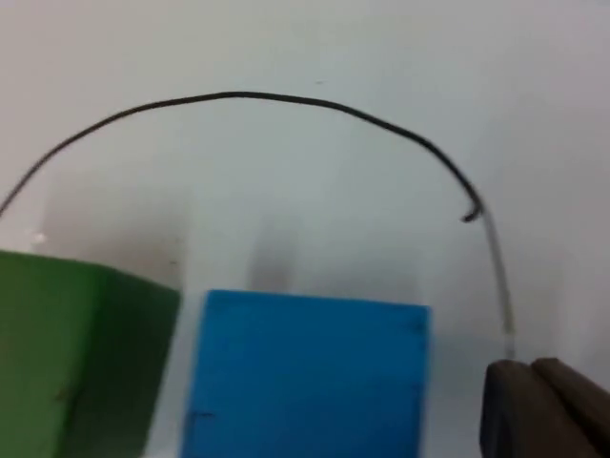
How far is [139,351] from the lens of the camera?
0.502 ft

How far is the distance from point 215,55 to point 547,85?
0.109 meters

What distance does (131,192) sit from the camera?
0.640 ft

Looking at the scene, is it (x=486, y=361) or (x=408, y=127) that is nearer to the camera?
(x=486, y=361)

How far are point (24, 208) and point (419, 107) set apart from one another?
0.137 metres

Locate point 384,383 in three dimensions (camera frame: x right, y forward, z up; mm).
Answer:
(16, 117, -28)

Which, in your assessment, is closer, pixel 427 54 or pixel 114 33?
pixel 427 54

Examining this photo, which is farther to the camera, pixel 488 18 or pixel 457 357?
pixel 488 18

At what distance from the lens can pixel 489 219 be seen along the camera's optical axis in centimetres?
17.4

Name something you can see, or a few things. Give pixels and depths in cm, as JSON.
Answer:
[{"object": "green cube", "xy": [81, 354], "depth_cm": 13.1}, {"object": "blue cube", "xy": [305, 378], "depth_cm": 11.9}]

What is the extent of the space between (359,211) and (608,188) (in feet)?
0.238

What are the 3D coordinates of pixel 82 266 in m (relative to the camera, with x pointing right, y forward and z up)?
(-0.051, 0.136, -0.005)

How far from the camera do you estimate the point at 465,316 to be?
169mm

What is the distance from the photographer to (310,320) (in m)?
0.123

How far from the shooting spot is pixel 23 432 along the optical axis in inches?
5.03

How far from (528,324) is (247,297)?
0.086 meters

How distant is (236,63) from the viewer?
20.1 cm

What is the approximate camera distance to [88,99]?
206 mm
